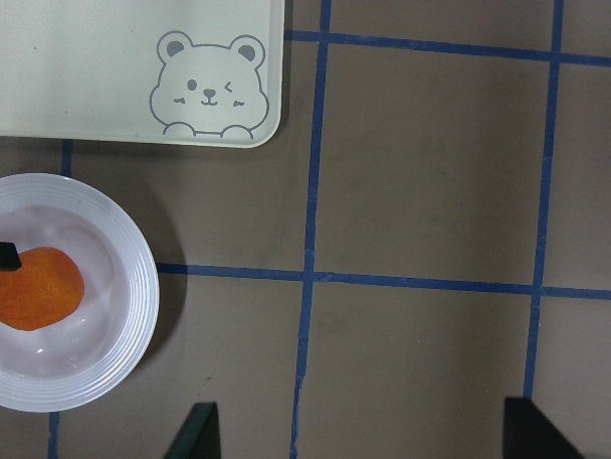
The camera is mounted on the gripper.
Which sits nearest the claw tips: the tray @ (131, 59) or the plate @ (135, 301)? Answer in a sentence.
Of the tray and the plate, the one with less distance to the fingertips is the plate.
